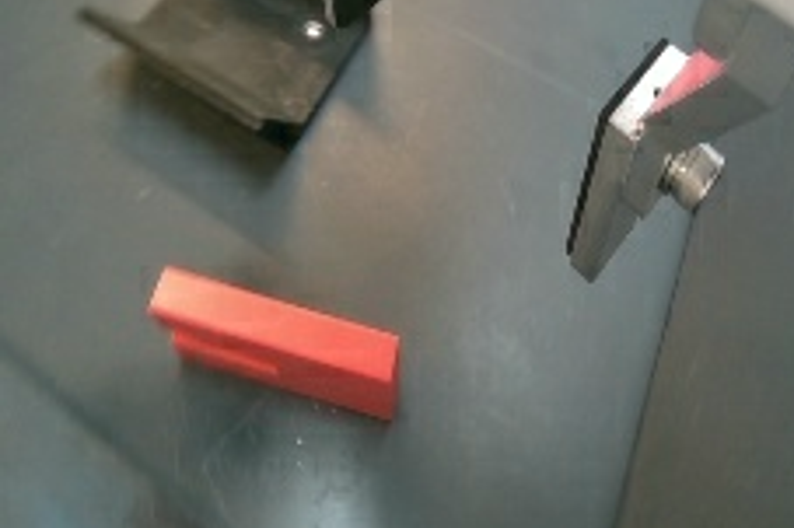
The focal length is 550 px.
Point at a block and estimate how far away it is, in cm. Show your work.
Position in the image: (344, 365)
Endpoints: (153, 305), (397, 380)
Span in the image = sqrt((397 - 153)^2 + (380 - 305)^2) = 255 px
Real span ≈ 10.1 cm
Distance = focal length * real span / span in the image = 550 * 10.1 / 255 = 21.8 cm
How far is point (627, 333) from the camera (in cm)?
26.7
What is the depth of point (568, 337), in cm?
26.5
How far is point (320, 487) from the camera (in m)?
0.23
